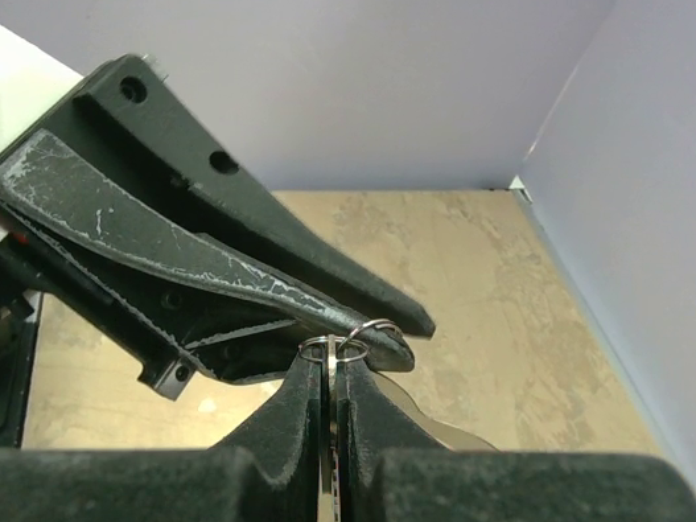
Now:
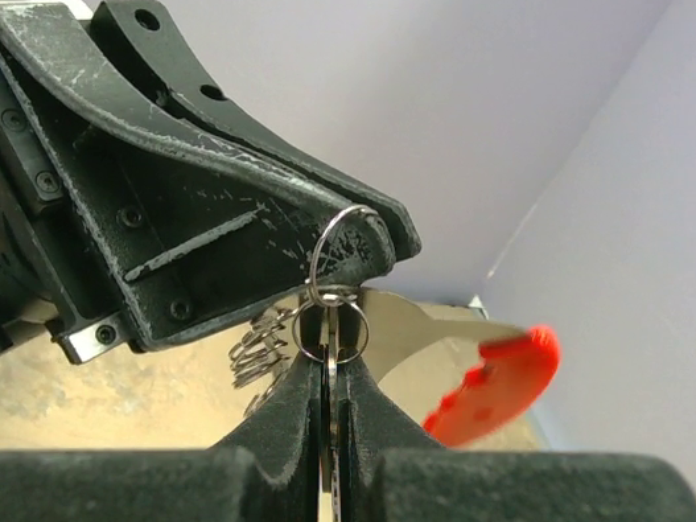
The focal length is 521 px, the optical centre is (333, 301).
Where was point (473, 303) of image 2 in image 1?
[514, 184]
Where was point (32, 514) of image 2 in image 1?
on the gripper
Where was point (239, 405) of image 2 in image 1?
hidden
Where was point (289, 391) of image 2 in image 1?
on the gripper
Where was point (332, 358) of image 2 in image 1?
moved
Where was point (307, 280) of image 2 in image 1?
moved
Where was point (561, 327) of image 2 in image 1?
[608, 201]
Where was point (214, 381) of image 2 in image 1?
hidden
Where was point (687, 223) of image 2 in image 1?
out of view
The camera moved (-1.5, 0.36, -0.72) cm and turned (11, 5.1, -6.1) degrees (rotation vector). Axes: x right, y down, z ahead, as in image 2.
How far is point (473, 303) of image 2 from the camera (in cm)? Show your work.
Match in image 1: (514, 184)
Lens distortion: small
Without the rotation = (514, 184) rotated by (-11, -5.1, 6.1) degrees = (466, 304)
Disparity in x = 466 - 473 = -7 px, too small to triangulate
Estimated depth ≈ 98.0 cm
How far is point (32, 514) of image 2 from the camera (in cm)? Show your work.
Match in image 1: it moves with the camera, so can't triangulate
Estimated depth ≈ 3.1 cm
